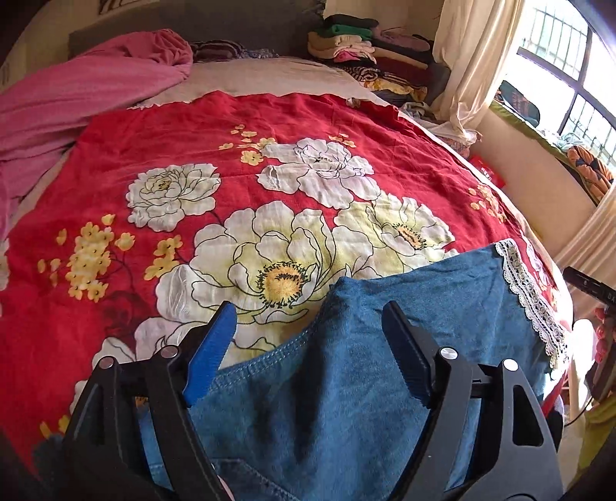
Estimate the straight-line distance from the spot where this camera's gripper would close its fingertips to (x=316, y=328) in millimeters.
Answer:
20

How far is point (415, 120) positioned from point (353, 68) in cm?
53.0

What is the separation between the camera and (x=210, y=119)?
1.205ft

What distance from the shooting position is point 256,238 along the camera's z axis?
0.204 m

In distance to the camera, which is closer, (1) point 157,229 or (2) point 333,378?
(2) point 333,378

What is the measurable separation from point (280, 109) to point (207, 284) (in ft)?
1.344

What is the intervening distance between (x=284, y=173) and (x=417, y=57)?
6.194 feet

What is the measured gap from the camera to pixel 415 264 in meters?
0.214

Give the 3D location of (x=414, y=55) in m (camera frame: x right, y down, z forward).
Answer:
(0.820, -1.455, 1.231)

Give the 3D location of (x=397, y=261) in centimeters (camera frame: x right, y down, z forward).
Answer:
(8.6, 1.5, 21.5)

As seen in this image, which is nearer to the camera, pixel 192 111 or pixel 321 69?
pixel 192 111

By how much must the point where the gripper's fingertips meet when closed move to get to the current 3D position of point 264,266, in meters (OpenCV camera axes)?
(-0.034, -0.019, 0.058)

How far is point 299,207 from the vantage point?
9.28 inches

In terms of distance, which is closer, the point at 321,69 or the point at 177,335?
the point at 177,335

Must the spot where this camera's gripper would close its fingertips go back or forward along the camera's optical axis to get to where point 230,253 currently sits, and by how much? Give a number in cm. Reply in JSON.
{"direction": "forward", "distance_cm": 5.9}

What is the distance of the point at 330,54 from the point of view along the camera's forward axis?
1.214m

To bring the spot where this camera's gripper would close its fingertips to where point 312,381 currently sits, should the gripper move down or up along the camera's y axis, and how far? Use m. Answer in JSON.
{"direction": "down", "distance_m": 0.042}

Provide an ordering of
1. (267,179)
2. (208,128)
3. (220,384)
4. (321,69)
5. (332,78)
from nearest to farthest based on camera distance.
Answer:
(220,384), (267,179), (208,128), (332,78), (321,69)

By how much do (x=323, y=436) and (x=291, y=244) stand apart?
5.98 inches

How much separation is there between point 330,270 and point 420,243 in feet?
0.382

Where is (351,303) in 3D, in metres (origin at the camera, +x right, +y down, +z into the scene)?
(0.029, 0.037, 0.150)

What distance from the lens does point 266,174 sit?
257 millimetres

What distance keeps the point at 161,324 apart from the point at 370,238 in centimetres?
20.1

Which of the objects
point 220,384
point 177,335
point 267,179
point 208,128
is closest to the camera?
point 220,384

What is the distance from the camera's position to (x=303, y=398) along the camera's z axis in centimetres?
11.3

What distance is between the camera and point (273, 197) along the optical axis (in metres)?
0.238

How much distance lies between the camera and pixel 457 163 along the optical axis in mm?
434
